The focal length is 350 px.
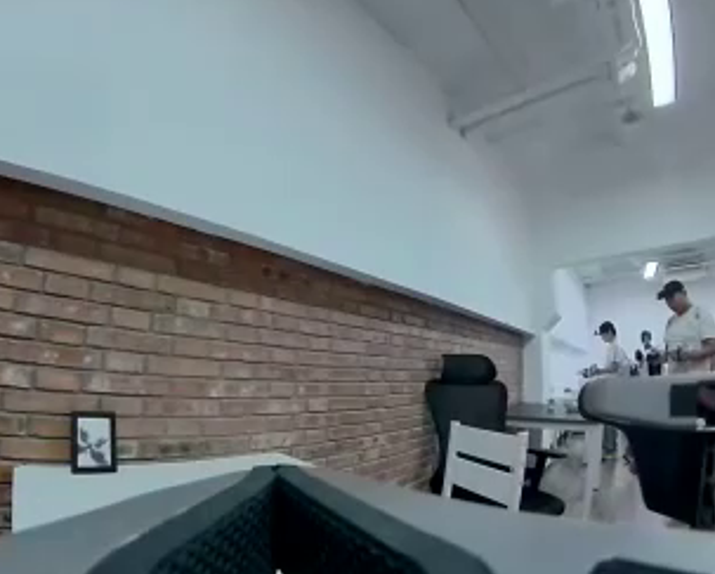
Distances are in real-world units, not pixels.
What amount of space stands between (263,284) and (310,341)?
29.1 cm

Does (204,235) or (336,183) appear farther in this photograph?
(336,183)

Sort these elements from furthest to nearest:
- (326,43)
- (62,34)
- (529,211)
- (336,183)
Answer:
(529,211)
(326,43)
(336,183)
(62,34)

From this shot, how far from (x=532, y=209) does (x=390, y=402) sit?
3.11m

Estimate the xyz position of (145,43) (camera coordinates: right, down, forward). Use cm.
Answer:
(-57.0, -71.5, 77.6)

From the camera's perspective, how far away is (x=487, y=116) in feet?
7.77

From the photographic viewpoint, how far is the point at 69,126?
606mm

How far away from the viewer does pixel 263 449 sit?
107.6 centimetres

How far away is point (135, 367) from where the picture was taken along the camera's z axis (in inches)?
31.42

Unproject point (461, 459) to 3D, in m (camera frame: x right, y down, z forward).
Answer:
(0.417, 0.652, 1.321)

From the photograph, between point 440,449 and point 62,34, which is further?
point 440,449

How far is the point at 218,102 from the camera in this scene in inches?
37.65

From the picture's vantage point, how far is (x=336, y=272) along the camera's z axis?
58.18 inches

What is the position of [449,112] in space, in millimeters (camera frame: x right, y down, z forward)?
(720, -1275, 2535)

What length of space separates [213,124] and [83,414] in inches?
34.88

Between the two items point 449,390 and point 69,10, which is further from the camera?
point 449,390

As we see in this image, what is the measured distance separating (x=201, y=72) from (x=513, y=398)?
3352 mm

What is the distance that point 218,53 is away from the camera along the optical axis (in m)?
0.98

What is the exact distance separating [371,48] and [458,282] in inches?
55.34

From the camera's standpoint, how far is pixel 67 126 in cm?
60.2

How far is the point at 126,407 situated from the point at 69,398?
0.491 ft

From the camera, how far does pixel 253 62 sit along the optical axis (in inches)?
43.18

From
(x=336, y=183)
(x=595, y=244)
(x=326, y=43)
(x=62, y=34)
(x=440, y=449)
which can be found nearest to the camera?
(x=62, y=34)
